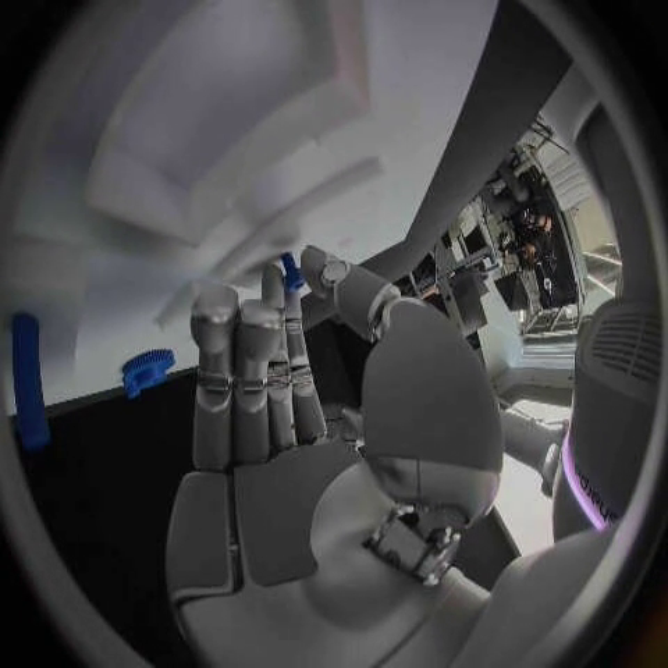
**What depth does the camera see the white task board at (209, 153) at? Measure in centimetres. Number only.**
4

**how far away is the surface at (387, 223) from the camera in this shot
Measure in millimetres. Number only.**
161

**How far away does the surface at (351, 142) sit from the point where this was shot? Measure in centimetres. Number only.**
6

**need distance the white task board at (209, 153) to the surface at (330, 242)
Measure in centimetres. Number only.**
11

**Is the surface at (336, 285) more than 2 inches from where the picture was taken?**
Yes

